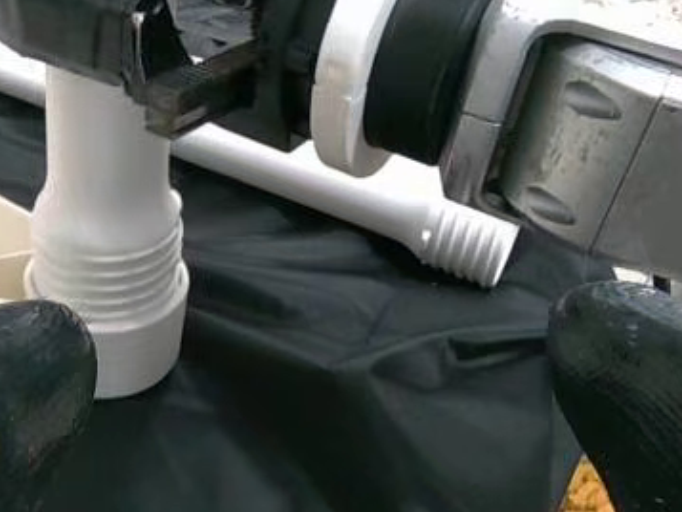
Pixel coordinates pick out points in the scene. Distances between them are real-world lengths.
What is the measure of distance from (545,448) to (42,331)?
0.23m

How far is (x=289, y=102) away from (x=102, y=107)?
0.05 m

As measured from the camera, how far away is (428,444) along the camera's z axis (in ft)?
0.88

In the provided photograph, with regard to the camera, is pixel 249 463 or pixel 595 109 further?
pixel 249 463

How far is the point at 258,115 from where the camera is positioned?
0.619ft

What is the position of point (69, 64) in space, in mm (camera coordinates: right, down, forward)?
(-64, -45, 177)

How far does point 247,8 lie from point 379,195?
0.17 metres

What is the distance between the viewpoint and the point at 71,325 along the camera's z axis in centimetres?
9.1

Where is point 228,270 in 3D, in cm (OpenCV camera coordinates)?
(-4.6, 0.6, 31.2)

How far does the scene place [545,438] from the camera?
0.28 m

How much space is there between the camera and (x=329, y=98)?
6.52 inches

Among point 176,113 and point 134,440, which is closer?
point 176,113

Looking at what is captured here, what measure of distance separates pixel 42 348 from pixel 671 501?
0.215 feet

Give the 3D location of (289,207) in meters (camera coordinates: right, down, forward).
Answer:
(-0.024, -0.022, 0.356)

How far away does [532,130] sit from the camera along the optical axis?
16.6cm

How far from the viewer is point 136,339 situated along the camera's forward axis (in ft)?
0.81

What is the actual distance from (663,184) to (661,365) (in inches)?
3.39

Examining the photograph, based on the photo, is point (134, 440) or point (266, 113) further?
point (134, 440)

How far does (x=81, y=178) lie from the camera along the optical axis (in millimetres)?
216

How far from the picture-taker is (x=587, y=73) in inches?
6.12

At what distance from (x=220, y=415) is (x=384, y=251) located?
119 mm
